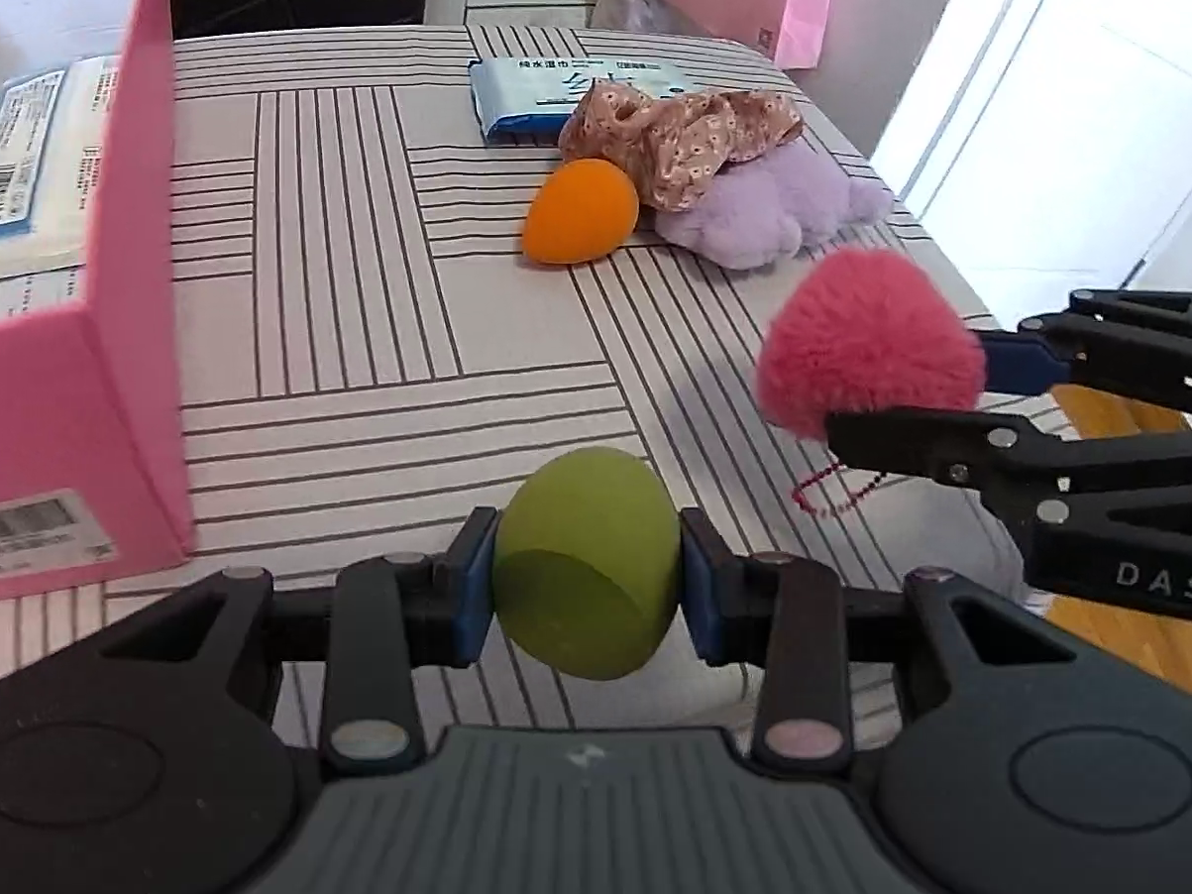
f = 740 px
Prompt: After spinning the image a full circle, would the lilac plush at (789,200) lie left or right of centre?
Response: right

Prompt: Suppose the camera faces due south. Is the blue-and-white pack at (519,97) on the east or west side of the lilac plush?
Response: east

